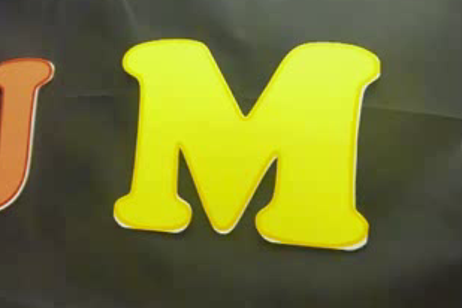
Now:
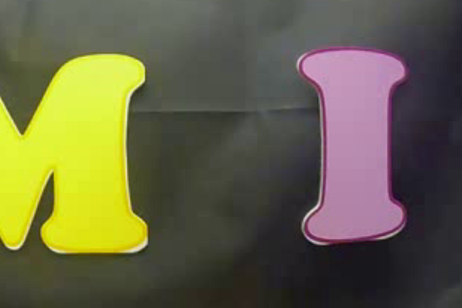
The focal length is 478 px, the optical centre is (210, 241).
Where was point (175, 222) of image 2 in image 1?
[394, 223]
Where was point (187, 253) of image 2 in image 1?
[402, 256]
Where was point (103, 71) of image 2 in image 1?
[337, 59]
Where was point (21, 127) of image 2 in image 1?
[245, 108]
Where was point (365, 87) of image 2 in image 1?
out of view
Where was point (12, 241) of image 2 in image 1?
[222, 225]
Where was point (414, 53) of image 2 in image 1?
out of view
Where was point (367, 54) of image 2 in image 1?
out of view
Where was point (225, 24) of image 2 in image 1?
[454, 27]
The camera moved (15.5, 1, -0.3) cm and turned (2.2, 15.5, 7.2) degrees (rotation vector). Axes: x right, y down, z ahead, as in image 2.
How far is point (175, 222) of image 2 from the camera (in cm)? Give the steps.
In image 1: (394, 223)
Lens distortion: too large to triangulate
Depth ~ 83.8 cm
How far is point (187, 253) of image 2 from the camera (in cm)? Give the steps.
In image 1: (402, 256)
Lens distortion: too large to triangulate
Depth ~ 83.8 cm
